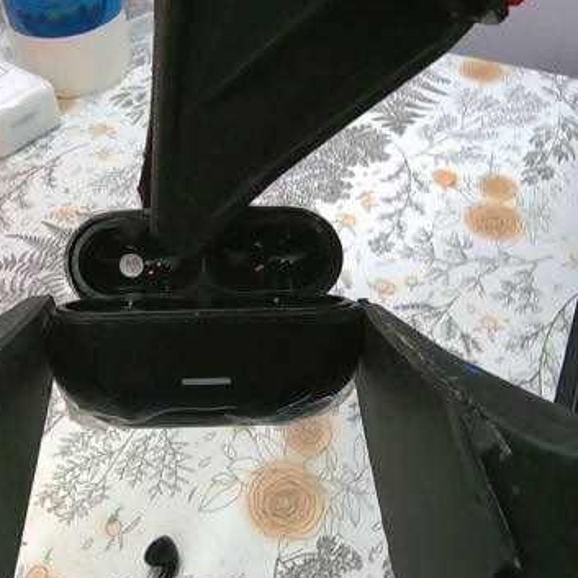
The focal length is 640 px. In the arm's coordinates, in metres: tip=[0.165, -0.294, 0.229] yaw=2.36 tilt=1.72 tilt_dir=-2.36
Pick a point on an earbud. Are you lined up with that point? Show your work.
Earbud: pixel (161, 555)
Going straight down, the gripper lands at: (205, 316)
Offset right in the picture ≈ -0.032 m
Offset up in the picture ≈ 0.027 m, after correcting for the viewing angle (in raw pixels, the point is below the landing spot)
Picture right, in the arm's axes = (cos(yaw), sin(yaw)) = (cos(2.36), sin(2.36)) = (-0.710, 0.704)
Picture up, in the arm's axes = (-sin(yaw), cos(yaw)) = (-0.704, -0.710)
Move = offset right × picture right + offset up × picture up = -0.032 × (-0.710, 0.704) + 0.027 × (-0.704, -0.710) = (0.004, -0.042) m
Target = tip + move = (0.165, -0.294) + (0.004, -0.042) = (0.169, -0.336) m
Distance to move = √(0.004² + (-0.042)²) = 0.042 m
Lined up (within 0.02 m)? 0.042 ≥ 0.02, so no
